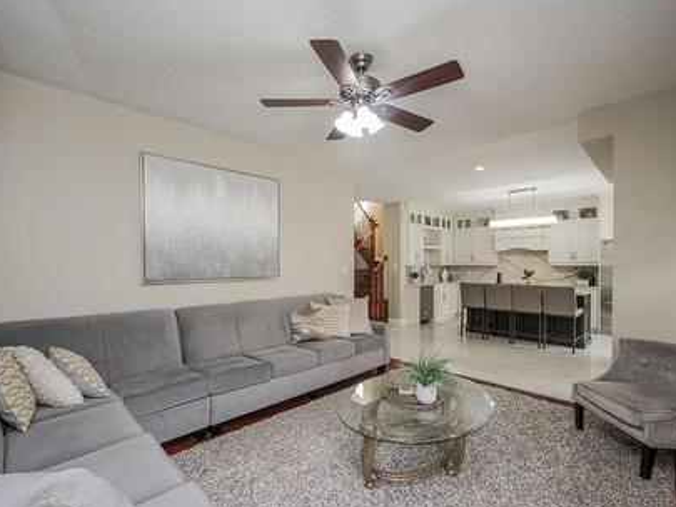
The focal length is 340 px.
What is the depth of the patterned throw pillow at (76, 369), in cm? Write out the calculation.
Opposite edges: (57, 347), (104, 398)
Actual span ~ 39.7 cm
Span in the image = sqrt((104 - 57)**2 + (398 - 347)**2) = 69 px
Distance from the camera = focal length * actual span / span in the image = 340 * 39.7 / 69 = 195.6 cm
